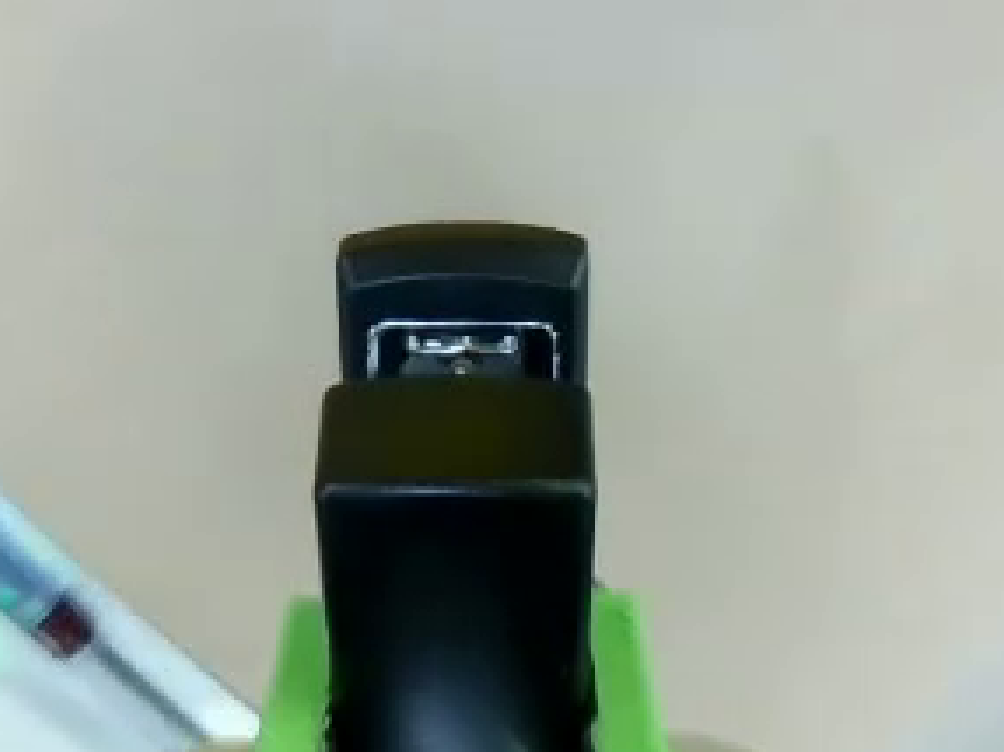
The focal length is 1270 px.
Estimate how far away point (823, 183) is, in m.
0.415
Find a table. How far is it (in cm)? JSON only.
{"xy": [725, 8], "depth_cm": 40.3}
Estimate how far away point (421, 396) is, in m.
0.121
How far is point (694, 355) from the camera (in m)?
0.426
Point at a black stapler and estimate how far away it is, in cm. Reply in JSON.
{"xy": [453, 571], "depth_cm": 11.4}
